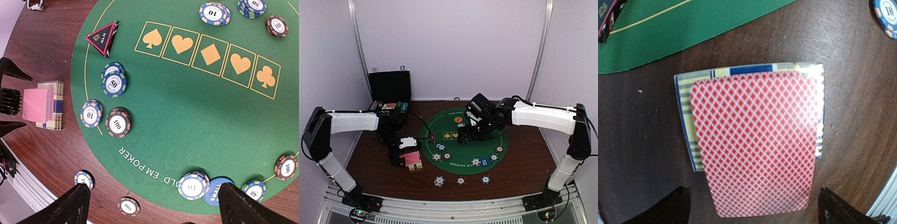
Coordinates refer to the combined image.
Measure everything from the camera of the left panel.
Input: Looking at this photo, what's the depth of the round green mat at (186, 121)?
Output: around 21.3 cm
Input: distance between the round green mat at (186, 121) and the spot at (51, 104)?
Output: around 23.3 cm
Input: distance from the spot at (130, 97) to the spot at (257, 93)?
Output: around 18.5 cm
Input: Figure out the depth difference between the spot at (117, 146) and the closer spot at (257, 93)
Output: around 4.8 cm
